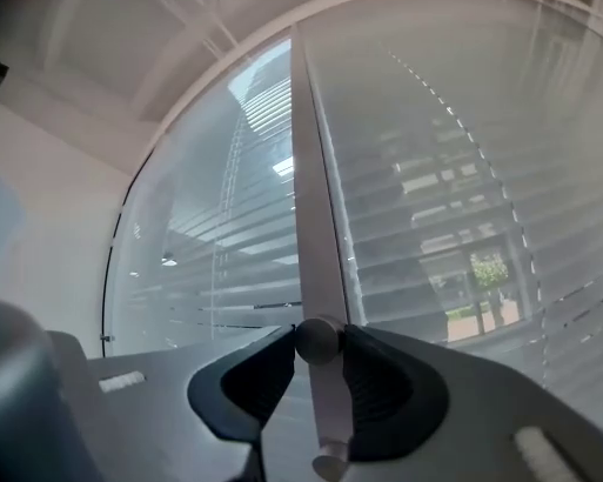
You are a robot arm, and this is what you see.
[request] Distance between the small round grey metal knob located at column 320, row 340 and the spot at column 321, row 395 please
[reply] I'd say 1.8 inches.
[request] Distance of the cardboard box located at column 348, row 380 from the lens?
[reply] I don't see any cardboard box in this image.
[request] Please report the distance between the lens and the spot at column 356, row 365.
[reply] Looks like 3.3 inches.
